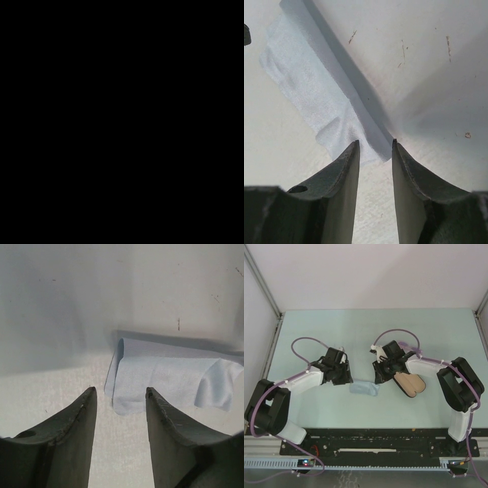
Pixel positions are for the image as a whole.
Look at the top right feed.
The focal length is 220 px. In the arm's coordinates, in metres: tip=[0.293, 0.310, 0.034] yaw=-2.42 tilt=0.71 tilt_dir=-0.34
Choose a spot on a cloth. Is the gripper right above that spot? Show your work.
Cloth: at (313, 97)
Going straight down, the gripper lands at: (386, 136)
Gap right in the picture ≈ -0.066 m
Gap up in the picture ≈ 0.026 m
Picture right, in the arm's axes = (cos(yaw), sin(yaw)) = (cos(-2.42), sin(-2.42)) = (-0.751, -0.661)
Picture up, in the arm's axes = (-sin(yaw), cos(yaw)) = (0.661, -0.751)
Move = gap right * picture right + gap up * picture up = -0.066 * (-0.751, -0.661) + 0.026 * (0.661, -0.751) = (0.067, 0.024) m
New position = tip + move = (0.293, 0.310) + (0.067, 0.024) = (0.360, 0.334) m
Length of the move = sqrt(0.067^2 + 0.024^2) = 0.071 m
Lined up (within 0.02 m)? 0.071 >= 0.02, so no
